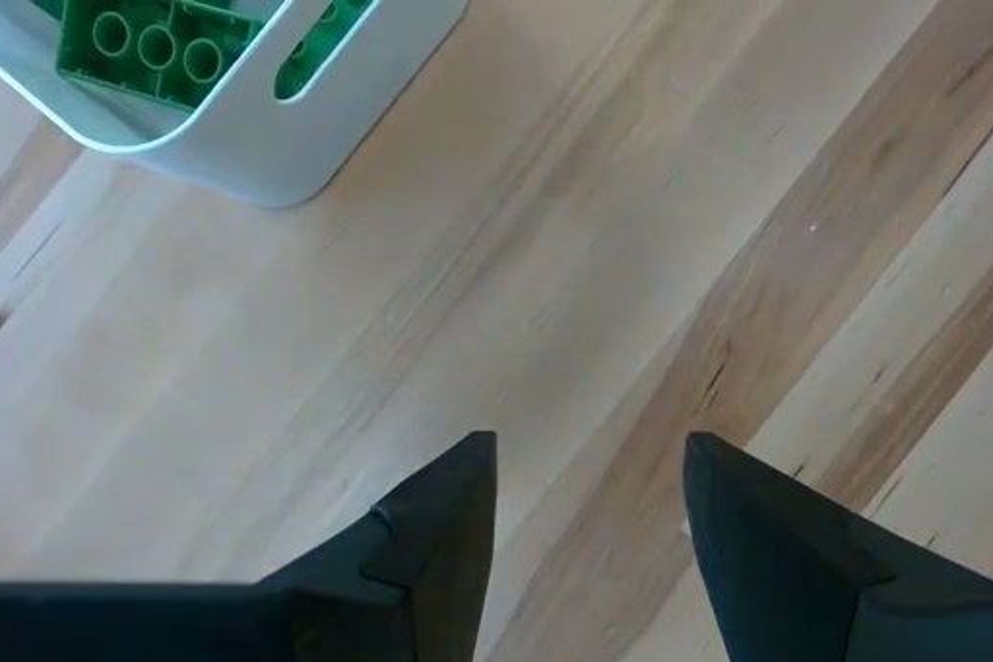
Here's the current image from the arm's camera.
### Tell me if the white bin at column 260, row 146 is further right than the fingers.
no

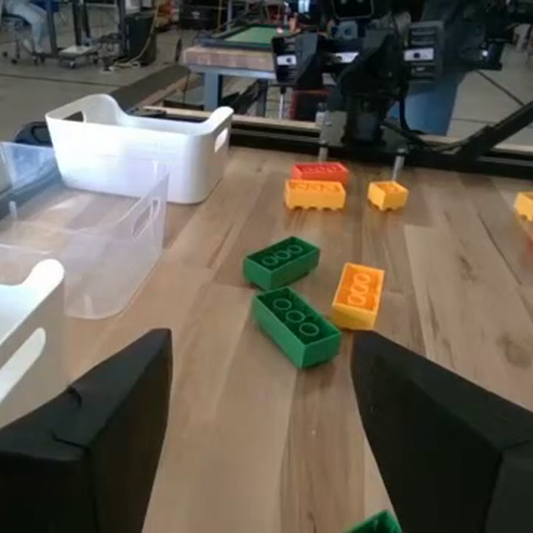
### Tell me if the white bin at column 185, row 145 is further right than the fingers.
no

